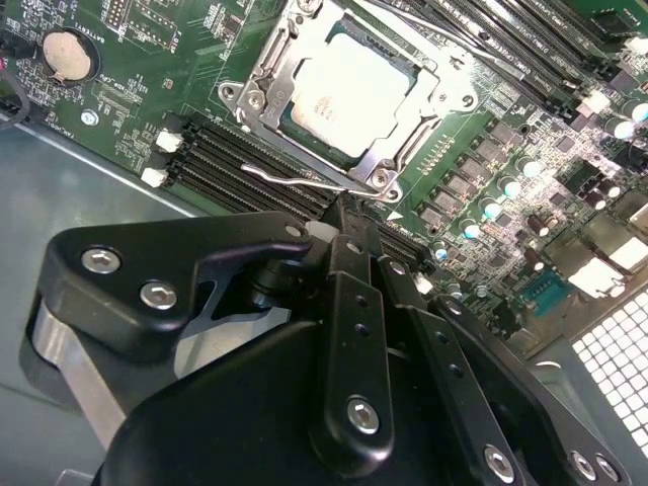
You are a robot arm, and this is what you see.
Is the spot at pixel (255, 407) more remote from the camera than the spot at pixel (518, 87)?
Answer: Nope.
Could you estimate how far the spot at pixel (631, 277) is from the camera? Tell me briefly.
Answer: 19.5 cm from the camera.
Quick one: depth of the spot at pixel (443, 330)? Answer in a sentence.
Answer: I'd estimate 9.7 cm.
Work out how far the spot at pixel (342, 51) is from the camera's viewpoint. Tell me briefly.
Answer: 16.6 cm.
